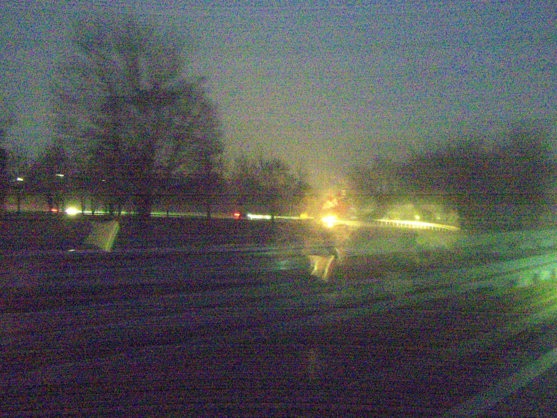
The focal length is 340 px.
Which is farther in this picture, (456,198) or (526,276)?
(456,198)

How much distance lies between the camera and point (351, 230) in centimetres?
3541

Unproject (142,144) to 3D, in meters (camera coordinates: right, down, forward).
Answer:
(-9.71, -4.41, 24.01)

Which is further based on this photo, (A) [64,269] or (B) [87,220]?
(B) [87,220]

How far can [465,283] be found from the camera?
4.68 metres

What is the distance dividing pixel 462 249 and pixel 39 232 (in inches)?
1291

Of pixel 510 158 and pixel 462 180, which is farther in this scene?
pixel 462 180

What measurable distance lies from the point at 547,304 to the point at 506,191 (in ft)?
99.5

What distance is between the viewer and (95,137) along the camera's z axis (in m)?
24.3

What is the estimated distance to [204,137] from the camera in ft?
78.7

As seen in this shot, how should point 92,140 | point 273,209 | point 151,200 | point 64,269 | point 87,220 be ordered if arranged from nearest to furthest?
point 64,269 < point 92,140 < point 151,200 < point 87,220 < point 273,209

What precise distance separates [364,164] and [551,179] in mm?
40578

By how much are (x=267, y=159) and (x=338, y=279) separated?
4672cm

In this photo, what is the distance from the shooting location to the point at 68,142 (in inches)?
788

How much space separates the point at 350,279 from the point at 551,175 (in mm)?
30591

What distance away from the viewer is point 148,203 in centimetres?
3112

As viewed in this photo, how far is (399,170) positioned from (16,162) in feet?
168

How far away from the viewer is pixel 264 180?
5369cm

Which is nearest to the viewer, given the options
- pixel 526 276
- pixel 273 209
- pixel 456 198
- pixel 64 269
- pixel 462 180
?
pixel 64 269

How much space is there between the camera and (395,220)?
53139 mm

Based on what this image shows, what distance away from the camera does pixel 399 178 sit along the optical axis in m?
56.7

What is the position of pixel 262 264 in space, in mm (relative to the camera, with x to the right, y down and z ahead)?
(-134, 427, 2750)

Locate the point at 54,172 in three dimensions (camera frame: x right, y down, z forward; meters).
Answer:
(-14.51, -2.25, 21.55)
